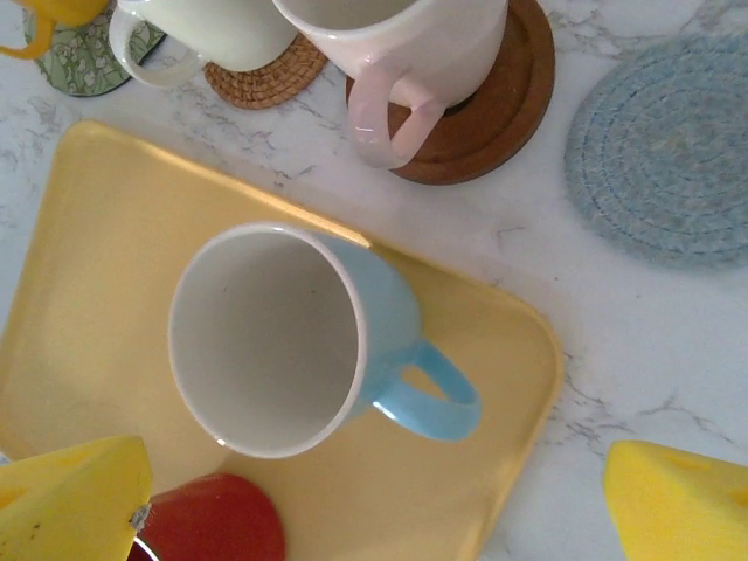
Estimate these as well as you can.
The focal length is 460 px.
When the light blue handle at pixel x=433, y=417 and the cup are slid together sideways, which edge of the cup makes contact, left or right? right
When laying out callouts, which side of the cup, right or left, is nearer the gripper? right
